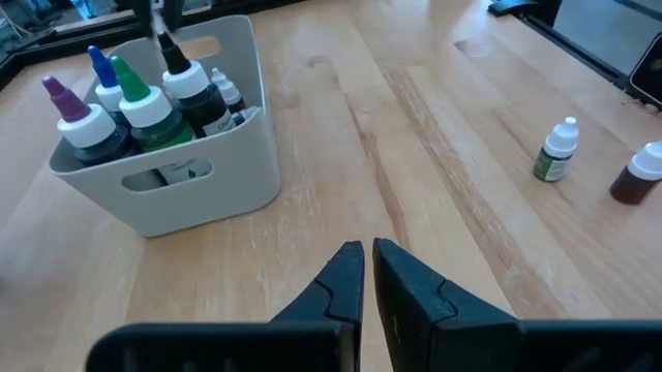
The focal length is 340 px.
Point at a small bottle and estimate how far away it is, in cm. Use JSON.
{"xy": [560, 146], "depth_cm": 21.8}
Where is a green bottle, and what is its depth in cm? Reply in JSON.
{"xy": [161, 130], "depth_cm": 21.5}
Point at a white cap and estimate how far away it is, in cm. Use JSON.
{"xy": [90, 129], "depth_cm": 20.3}
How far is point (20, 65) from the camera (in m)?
0.558
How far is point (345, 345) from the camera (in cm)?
4.1
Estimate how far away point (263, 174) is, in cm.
24.2
